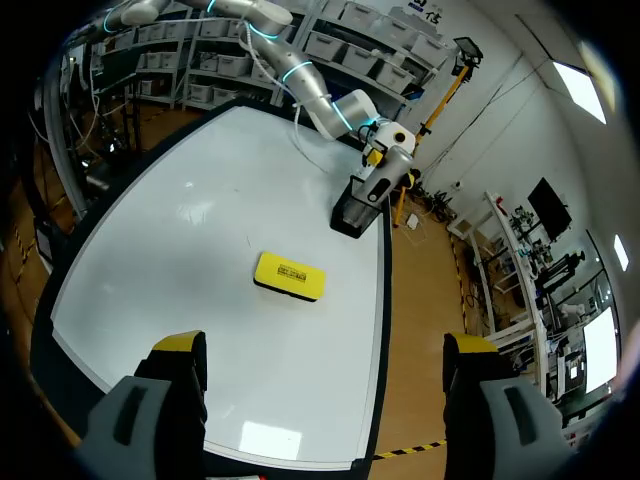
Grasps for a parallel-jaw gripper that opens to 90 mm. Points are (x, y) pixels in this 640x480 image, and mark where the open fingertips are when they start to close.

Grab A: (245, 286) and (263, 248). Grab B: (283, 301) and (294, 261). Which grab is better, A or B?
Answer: B

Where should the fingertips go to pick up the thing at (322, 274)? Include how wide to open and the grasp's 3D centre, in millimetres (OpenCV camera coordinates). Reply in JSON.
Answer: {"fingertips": [[286, 306], [294, 258]], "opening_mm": 88, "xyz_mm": [-56, 59, 335]}

